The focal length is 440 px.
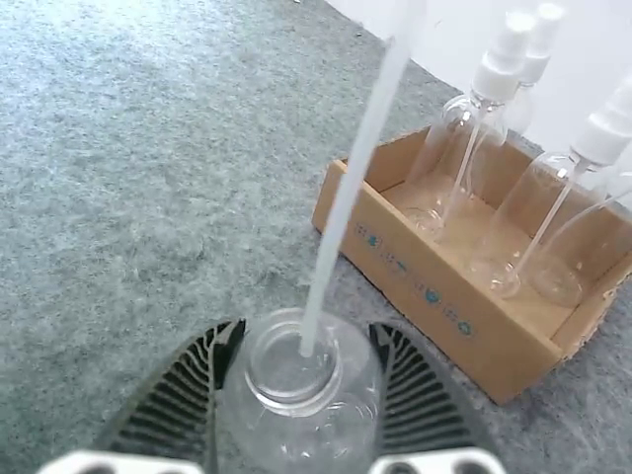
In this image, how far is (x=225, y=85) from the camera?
40.3 centimetres

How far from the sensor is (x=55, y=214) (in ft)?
0.830

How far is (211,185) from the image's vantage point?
304mm

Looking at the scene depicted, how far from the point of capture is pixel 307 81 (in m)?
0.449

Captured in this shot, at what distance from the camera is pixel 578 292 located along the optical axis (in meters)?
0.315

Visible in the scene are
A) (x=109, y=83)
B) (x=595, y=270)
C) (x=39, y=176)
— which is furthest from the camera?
(x=109, y=83)

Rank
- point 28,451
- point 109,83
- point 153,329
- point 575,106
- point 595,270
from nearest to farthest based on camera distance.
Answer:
point 28,451, point 153,329, point 595,270, point 109,83, point 575,106

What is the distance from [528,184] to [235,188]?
0.217m

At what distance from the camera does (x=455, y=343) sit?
0.784ft

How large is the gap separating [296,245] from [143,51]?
0.261 meters

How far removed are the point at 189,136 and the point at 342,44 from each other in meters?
0.285

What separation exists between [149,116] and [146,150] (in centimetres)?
4.5

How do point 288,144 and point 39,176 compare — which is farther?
point 288,144

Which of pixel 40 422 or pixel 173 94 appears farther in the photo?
pixel 173 94

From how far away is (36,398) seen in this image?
18.5 cm

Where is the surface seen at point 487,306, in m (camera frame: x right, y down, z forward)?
(0.078, 0.033, 0.214)

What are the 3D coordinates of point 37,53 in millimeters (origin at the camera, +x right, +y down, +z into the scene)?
(-236, -151, 364)

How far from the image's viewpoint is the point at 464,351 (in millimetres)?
236

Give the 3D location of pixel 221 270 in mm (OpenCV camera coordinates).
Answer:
(-59, 18, 255)

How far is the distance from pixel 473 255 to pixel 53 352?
10.23 inches

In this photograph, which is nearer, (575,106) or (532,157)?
(532,157)

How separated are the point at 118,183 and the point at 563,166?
0.261 m

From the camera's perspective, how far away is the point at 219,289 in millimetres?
245
